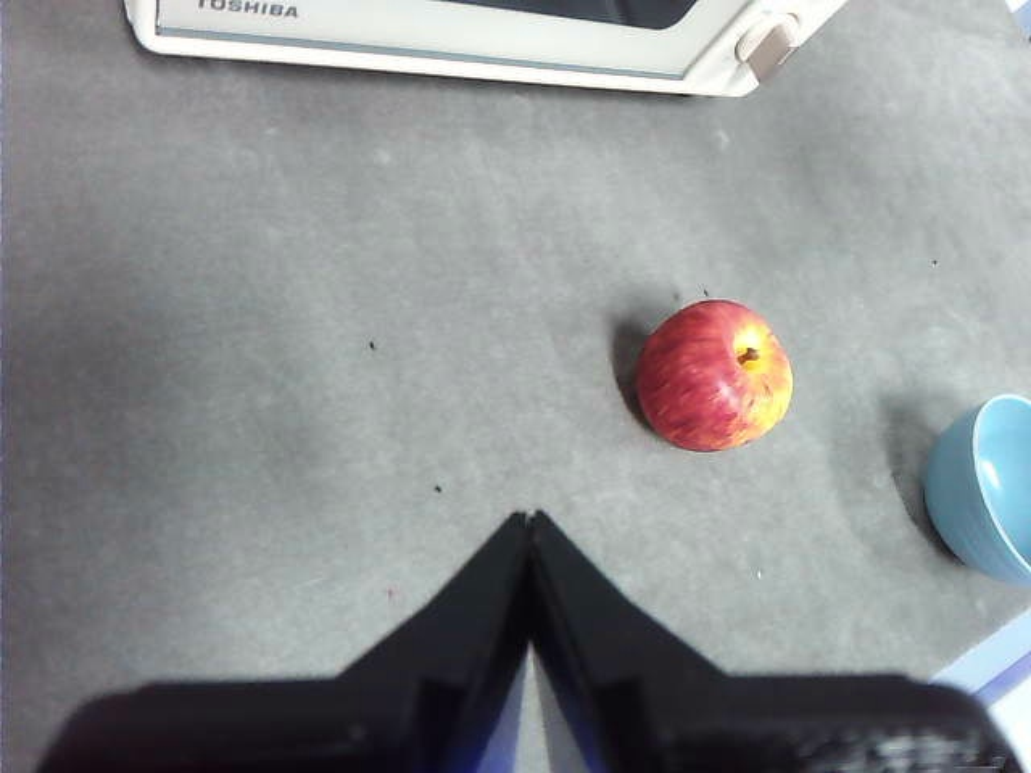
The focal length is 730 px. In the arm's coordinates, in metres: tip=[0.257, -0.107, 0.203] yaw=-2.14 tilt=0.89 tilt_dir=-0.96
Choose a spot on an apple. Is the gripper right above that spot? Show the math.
Apple: pixel (714, 374)
Going straight down, the gripper lands at: (320, 661)
Error right in the picture ≈ 0.162 m
Error up in the picture ≈ 0.130 m
Picture right, in the arm's axes = (cos(yaw), sin(yaw)) = (cos(-2.14), sin(-2.14)) = (-0.539, -0.842)
Picture up, in the arm's axes = (-sin(yaw), cos(yaw)) = (0.842, -0.539)
Move = error right × picture right + error up × picture up = 0.162 × (-0.539, -0.842) + 0.130 × (0.842, -0.539) = (0.022, -0.206) m
Goal = tip + move = (0.257, -0.107) + (0.022, -0.206) = (0.279, -0.313) m
Distance to move = √(0.022² + (-0.206)²) = 0.207 m
Lined up (within 0.02 m)? 0.207 ≥ 0.02, so no
